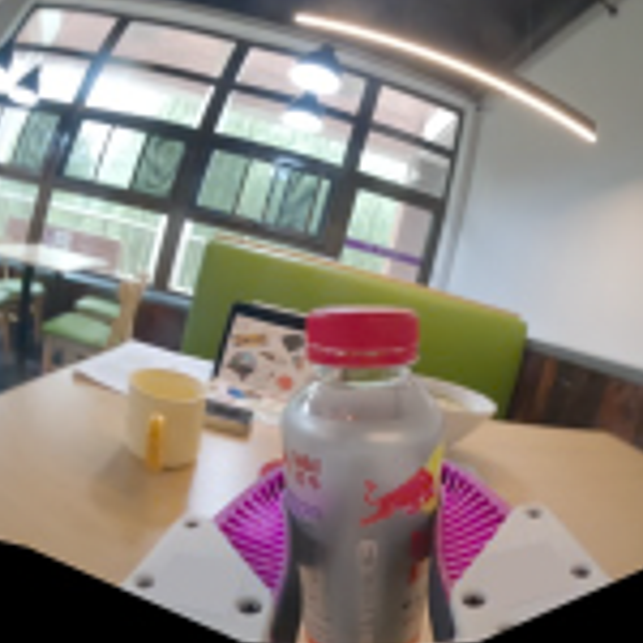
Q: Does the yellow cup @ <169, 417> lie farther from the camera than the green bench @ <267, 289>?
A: no
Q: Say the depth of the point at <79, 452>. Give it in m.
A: Its depth is about 0.303 metres.
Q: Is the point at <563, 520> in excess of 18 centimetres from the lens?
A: yes
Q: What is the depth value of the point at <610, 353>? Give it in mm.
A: Its depth is about 1007 millimetres.
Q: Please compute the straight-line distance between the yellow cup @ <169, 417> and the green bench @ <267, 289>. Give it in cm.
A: Somewhere around 97.1 centimetres.
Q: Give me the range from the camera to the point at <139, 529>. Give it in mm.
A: Depth: 235 millimetres.
